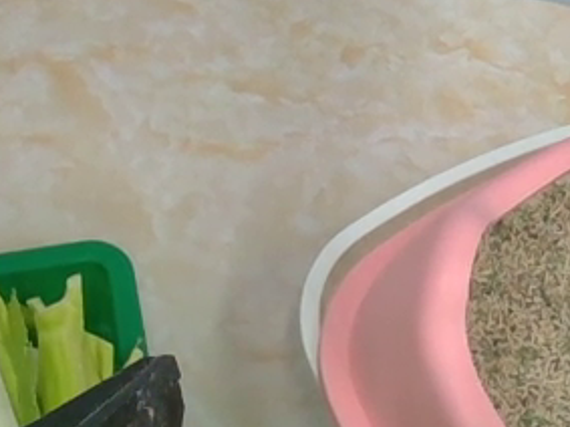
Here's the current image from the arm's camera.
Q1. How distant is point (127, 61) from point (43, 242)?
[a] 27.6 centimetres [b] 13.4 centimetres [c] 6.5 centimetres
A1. [b] 13.4 centimetres

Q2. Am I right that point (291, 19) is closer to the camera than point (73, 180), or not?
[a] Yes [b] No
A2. [b] No

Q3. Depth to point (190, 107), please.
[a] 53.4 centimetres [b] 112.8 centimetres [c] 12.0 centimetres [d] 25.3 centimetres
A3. [a] 53.4 centimetres

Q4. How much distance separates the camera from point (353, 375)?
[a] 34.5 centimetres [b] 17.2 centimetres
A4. [a] 34.5 centimetres

